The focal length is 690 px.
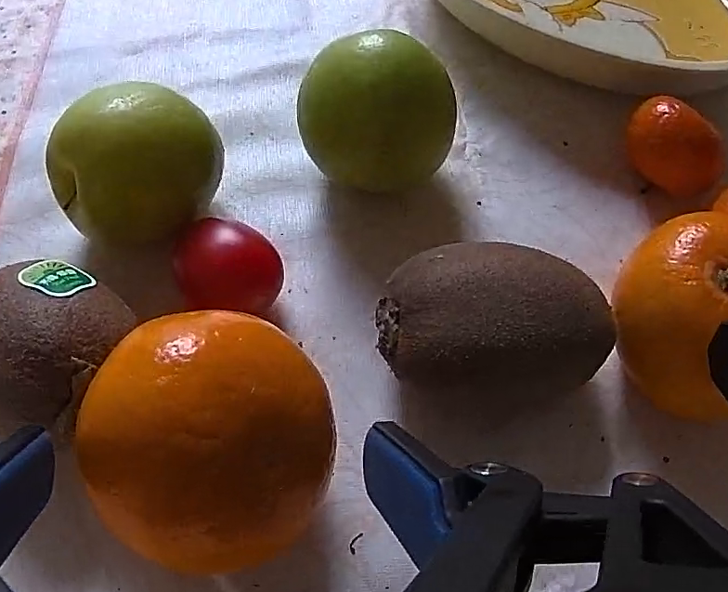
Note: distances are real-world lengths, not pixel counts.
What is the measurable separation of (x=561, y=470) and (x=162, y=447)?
0.115 meters

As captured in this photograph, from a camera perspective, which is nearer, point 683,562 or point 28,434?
point 683,562

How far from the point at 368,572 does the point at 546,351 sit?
72mm

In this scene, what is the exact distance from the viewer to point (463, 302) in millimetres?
177

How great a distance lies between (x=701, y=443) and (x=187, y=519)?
153 millimetres

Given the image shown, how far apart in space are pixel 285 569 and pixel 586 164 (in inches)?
7.02

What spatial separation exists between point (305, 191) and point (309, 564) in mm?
126

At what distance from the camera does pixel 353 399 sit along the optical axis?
19.7cm

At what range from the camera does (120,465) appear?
127mm

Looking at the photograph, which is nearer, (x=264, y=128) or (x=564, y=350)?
(x=564, y=350)

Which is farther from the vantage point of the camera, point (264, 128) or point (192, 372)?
point (264, 128)

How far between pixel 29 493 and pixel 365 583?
0.299 feet

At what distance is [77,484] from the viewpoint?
6.98 inches

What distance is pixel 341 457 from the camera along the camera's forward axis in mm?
187

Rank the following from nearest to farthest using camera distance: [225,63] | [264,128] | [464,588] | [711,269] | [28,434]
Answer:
[464,588] < [28,434] < [711,269] < [264,128] < [225,63]

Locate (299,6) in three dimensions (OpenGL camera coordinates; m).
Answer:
(-0.026, 0.134, -0.302)

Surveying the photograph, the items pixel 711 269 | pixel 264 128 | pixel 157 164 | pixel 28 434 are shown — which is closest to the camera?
pixel 28 434

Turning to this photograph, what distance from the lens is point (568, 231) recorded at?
234mm

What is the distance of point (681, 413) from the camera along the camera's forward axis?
0.598 ft

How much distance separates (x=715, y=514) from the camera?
0.180 meters

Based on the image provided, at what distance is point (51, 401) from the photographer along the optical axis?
6.16 inches

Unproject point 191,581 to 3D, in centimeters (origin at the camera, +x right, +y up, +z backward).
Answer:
(-4.2, -7.5, -16.6)

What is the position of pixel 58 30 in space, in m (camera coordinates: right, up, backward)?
(-0.143, 0.130, -0.294)
